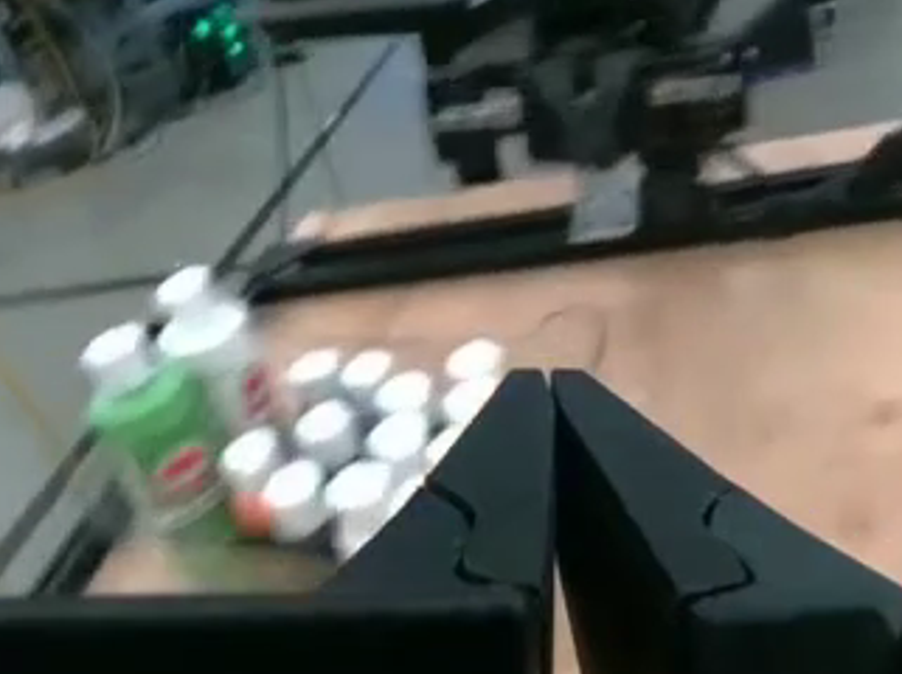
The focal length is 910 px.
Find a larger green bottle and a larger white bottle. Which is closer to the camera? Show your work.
Larger green bottle: pixel (153, 417), depth ≈ 43.4 cm
Larger white bottle: pixel (209, 335), depth ≈ 47.8 cm
Depths: 43.4 < 47.8
Closer to the camera: larger green bottle
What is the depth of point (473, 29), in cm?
115.2
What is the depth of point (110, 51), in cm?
414.5
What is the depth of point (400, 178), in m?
3.048
